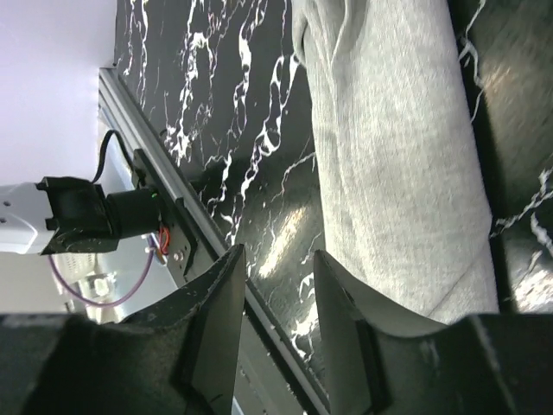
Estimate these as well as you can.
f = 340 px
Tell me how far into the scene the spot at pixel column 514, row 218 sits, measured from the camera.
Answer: 155 millimetres
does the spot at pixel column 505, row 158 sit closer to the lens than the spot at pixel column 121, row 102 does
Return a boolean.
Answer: true
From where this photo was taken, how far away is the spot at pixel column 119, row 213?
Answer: 419 millimetres
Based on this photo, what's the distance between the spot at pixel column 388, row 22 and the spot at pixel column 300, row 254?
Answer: 173 millimetres
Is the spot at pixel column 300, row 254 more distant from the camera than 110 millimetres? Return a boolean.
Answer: true
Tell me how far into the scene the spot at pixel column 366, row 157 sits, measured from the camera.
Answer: 182 millimetres
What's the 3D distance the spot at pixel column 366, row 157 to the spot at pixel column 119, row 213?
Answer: 343 millimetres
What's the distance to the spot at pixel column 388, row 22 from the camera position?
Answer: 166 millimetres
